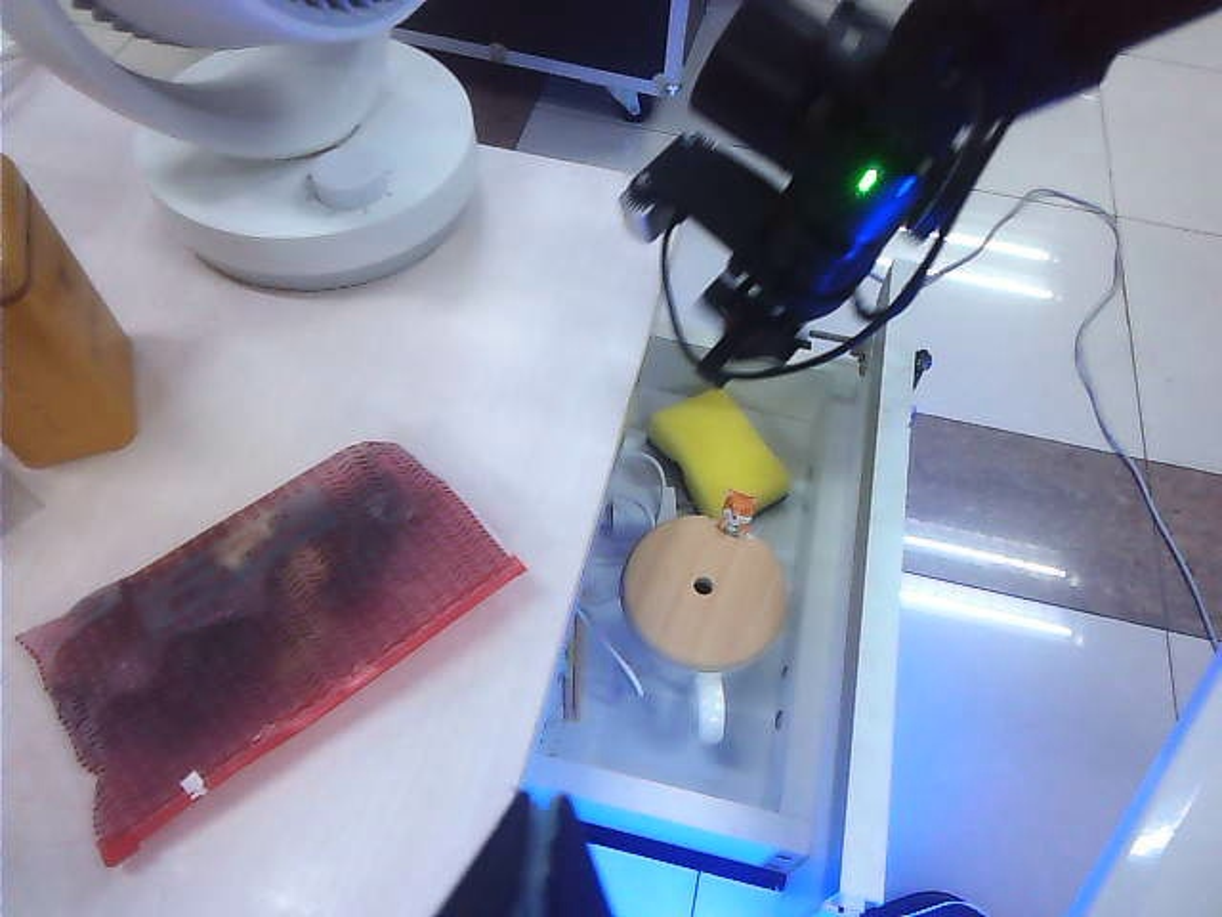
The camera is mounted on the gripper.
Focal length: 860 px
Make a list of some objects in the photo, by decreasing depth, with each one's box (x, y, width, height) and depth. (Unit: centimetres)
- yellow sponge: [647, 388, 142, 132]; 65.1 cm
- mug with wooden lid: [622, 516, 165, 229]; 53.7 cm
- white electric fan: [4, 0, 471, 290]; 52.2 cm
- white open drawer: [525, 334, 388, 572]; 49.6 cm
- red mesh zipper pouch: [19, 443, 504, 422]; 38.1 cm

